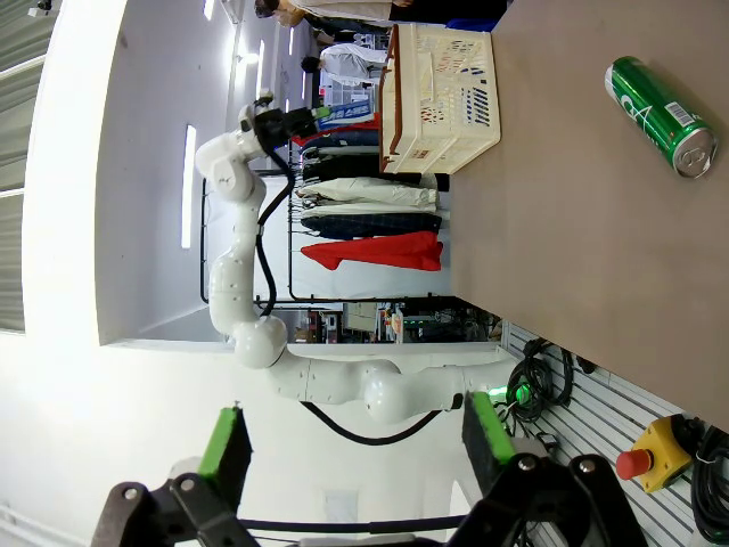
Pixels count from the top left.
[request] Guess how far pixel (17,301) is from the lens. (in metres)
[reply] 2.14 metres.
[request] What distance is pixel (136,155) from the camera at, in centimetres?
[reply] 236 centimetres.
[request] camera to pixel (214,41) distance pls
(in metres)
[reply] 3.48 metres.
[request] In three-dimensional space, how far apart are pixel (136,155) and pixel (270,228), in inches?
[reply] 43 inches.
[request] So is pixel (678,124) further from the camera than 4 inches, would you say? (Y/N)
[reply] Y.
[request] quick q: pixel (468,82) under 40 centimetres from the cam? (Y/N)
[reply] N.
